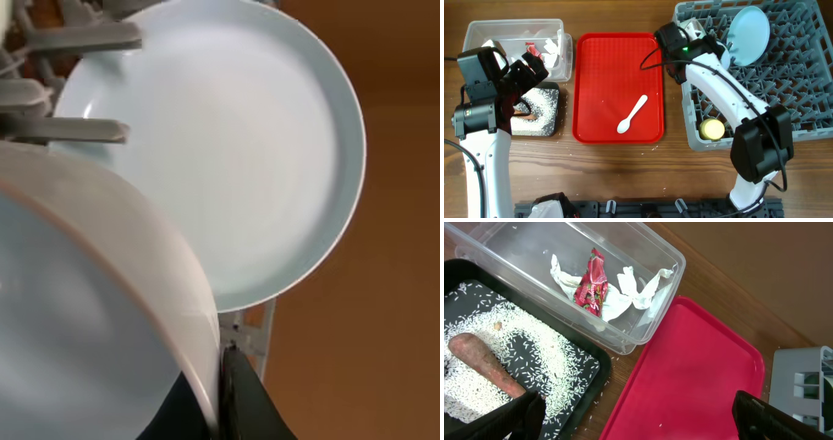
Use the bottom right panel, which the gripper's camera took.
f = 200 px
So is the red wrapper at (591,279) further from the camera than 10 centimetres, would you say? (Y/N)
Y
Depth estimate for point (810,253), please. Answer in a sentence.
The estimated depth of point (810,253) from the camera is 40 centimetres.
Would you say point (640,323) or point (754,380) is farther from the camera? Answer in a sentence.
Measured from the camera, the farther of point (640,323) and point (754,380) is point (754,380).
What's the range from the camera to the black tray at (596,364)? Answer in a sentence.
The estimated depth of the black tray at (596,364) from the camera is 34 centimetres.
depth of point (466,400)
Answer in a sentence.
The z-distance from the camera to point (466,400) is 26 centimetres.
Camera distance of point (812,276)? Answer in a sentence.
The camera's distance to point (812,276) comes out to 43 centimetres.
